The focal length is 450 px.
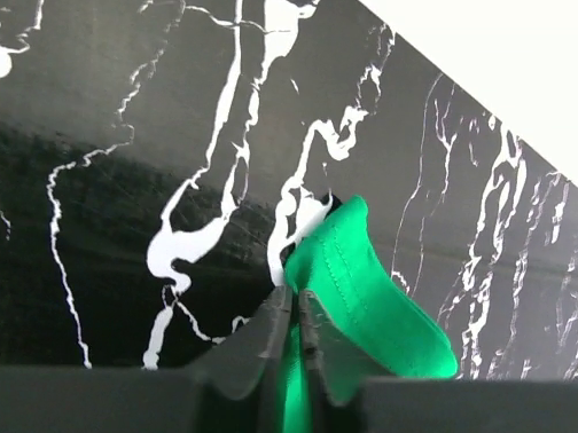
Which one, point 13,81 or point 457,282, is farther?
point 457,282

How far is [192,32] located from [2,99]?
0.050m

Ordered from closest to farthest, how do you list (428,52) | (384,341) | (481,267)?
(384,341) < (428,52) < (481,267)

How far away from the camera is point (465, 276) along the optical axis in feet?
0.740

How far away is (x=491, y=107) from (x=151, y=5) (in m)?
0.172

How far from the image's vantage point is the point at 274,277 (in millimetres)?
150

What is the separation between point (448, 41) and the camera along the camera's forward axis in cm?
18.6

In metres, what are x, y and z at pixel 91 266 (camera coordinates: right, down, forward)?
(-0.050, 0.013, 0.113)

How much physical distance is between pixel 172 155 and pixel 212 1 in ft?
0.146

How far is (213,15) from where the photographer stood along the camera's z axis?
0.419 feet

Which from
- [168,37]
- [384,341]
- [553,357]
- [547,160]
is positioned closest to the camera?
[168,37]

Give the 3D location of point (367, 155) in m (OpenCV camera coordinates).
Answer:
(0.030, -0.023, 0.172)

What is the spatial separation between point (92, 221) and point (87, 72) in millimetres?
36

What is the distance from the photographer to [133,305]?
121 millimetres

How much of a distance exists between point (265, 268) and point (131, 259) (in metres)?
0.045

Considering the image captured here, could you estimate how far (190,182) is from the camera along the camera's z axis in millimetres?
128

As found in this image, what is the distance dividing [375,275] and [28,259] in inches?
4.46

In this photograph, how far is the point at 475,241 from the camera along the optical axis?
228 millimetres

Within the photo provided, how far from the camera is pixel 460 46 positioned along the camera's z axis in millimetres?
189

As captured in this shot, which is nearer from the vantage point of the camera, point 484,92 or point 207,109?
point 207,109

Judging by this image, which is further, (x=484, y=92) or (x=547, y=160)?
(x=547, y=160)

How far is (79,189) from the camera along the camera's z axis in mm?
110

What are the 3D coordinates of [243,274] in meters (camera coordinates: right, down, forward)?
(-0.014, 0.019, 0.142)
